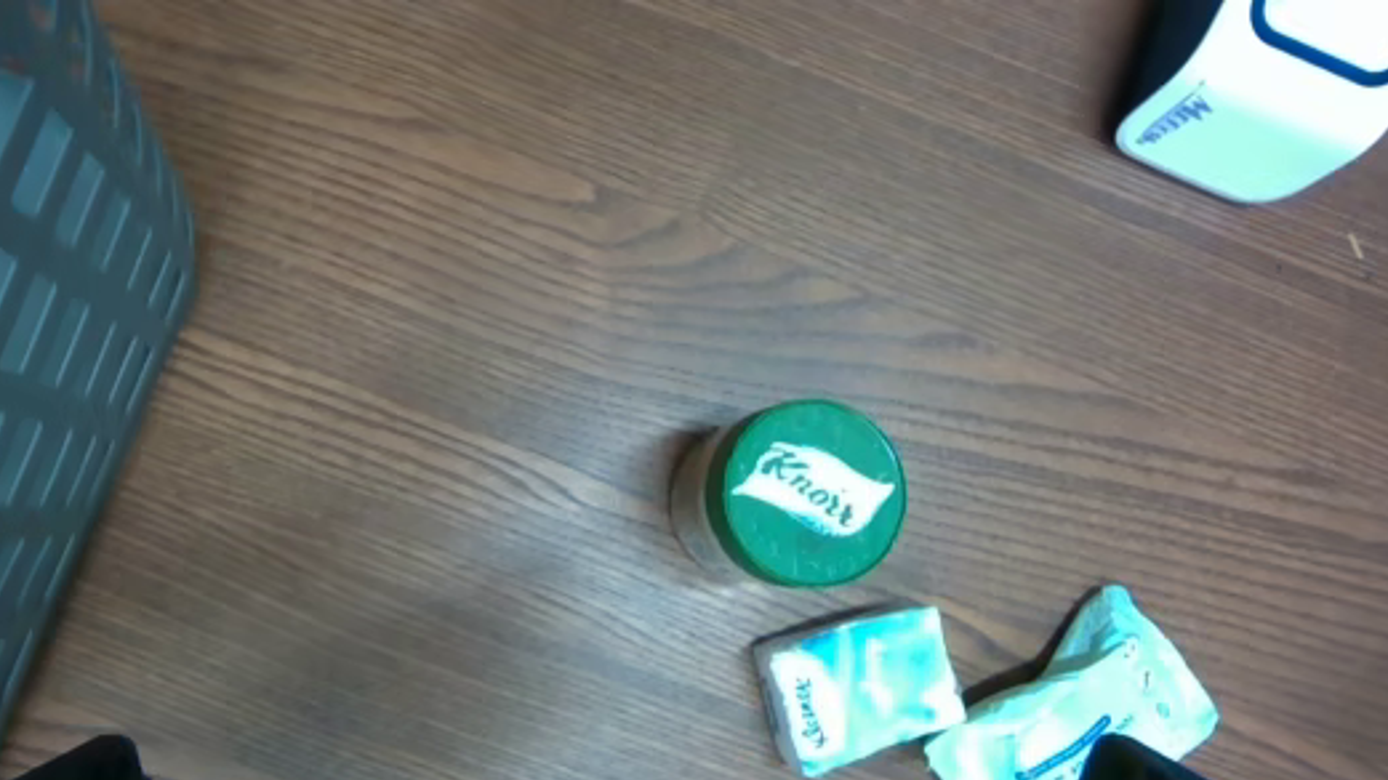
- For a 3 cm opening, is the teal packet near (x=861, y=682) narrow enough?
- no
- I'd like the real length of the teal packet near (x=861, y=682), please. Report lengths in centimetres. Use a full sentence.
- Based on the photo, the length of the teal packet near (x=861, y=682) is estimated at 7.7 cm.
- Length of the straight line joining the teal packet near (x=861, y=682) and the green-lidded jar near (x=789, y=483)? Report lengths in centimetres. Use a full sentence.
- In the real scene, the teal packet near (x=861, y=682) and the green-lidded jar near (x=789, y=483) are separated by 10.8 cm, point to point.
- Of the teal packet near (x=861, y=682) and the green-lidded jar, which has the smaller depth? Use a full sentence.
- Of the teal packet near (x=861, y=682) and the green-lidded jar, the one in front from the camera's view is the green-lidded jar.
